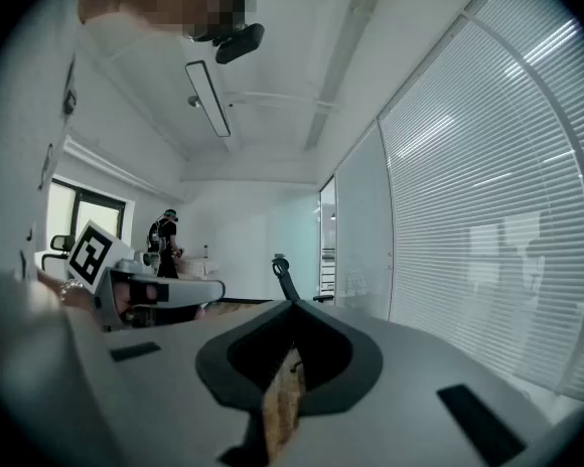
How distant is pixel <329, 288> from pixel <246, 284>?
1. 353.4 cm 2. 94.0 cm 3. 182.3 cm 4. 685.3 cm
3
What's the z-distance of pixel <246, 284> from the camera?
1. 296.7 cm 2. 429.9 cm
1
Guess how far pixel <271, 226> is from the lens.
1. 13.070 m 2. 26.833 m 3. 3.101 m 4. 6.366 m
3
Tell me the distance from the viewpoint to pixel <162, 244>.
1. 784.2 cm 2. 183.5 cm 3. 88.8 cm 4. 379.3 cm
2
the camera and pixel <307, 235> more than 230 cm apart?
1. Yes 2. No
1
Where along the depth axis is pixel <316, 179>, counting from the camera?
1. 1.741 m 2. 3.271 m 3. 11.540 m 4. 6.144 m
2
